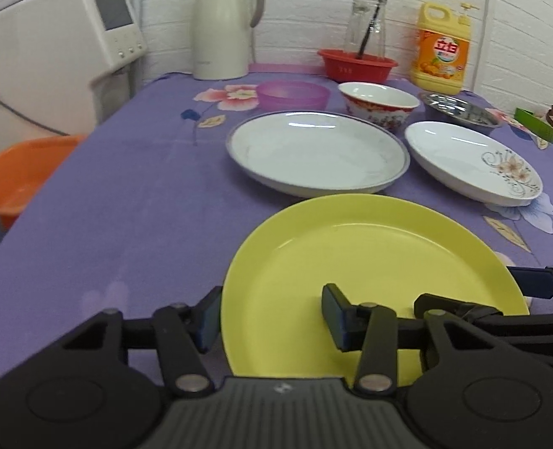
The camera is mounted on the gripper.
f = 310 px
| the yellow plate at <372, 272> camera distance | 7.1 inches |
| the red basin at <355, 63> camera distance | 21.7 inches |
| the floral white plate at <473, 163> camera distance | 13.0 inches |
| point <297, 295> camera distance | 6.5 inches |
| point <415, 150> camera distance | 11.1 inches |
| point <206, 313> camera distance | 4.6 inches |
